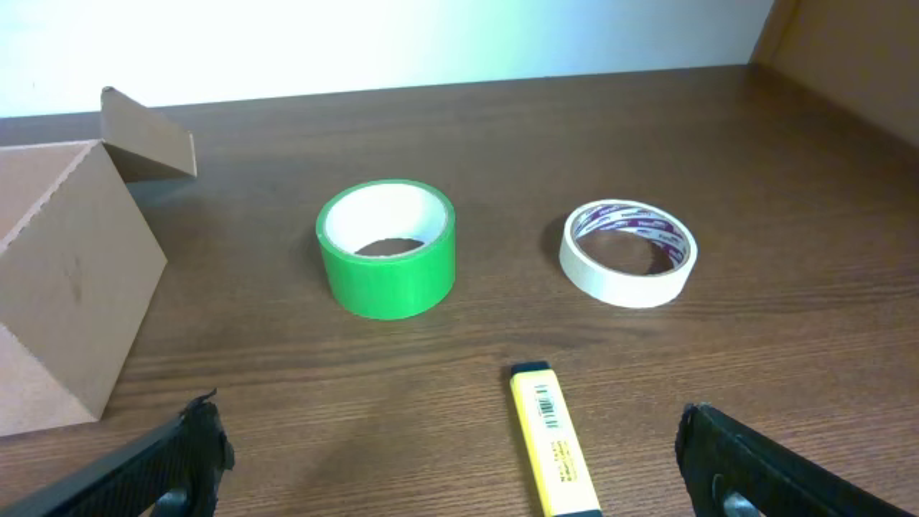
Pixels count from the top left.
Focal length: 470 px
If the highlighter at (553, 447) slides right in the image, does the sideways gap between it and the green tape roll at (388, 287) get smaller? no
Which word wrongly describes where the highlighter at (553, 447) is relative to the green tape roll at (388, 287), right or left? left
